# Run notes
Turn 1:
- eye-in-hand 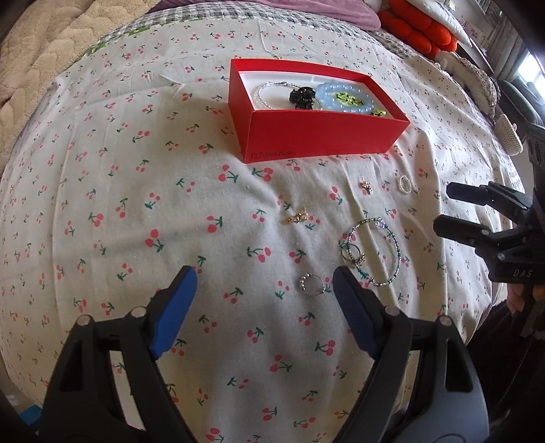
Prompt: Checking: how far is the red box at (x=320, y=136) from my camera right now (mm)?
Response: 167

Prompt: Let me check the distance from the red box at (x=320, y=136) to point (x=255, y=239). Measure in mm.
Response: 102

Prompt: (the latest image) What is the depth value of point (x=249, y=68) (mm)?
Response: 172

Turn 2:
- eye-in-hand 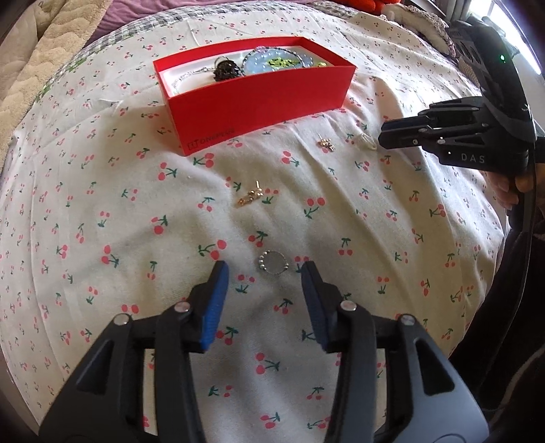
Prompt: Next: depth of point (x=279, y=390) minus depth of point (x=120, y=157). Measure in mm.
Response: -52

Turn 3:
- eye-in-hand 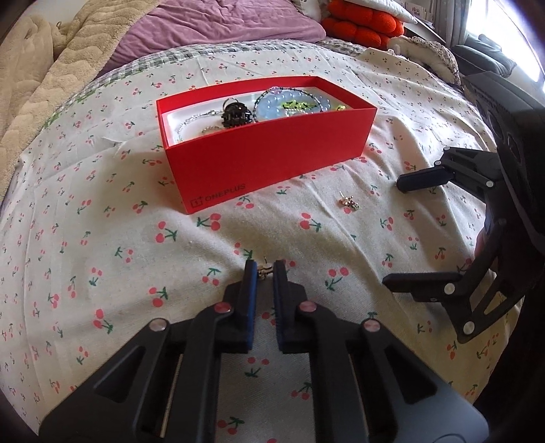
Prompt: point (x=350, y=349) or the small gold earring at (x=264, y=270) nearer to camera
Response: point (x=350, y=349)

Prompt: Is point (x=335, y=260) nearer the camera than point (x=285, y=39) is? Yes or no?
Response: yes

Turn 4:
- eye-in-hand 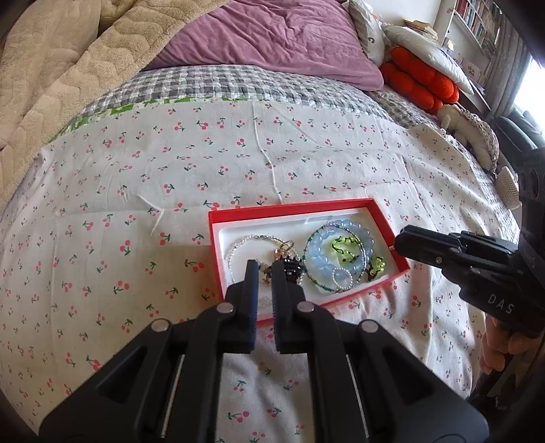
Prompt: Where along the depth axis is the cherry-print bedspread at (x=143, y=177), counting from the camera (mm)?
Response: 211

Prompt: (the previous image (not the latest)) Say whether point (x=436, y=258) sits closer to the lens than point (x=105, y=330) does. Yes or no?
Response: no

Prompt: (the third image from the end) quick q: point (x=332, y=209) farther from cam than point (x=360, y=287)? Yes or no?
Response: yes

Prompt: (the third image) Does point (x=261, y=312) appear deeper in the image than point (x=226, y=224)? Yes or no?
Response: no

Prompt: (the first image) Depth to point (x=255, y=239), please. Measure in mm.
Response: 150

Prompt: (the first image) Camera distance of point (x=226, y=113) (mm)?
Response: 194

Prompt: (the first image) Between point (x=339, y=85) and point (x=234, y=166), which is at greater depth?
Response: point (x=339, y=85)

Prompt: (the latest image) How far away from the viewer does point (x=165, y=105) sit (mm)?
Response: 266

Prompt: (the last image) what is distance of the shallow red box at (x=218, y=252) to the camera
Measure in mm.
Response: 160

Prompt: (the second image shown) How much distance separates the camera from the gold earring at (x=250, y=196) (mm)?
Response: 148

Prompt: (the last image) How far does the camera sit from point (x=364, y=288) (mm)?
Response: 149

